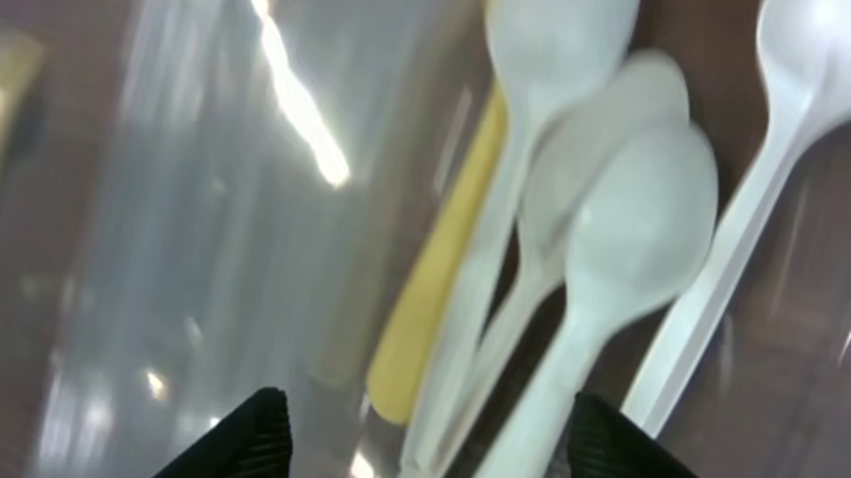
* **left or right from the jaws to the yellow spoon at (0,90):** Left
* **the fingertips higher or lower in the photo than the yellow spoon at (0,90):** Lower
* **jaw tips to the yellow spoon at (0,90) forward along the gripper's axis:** 17.6 centimeters
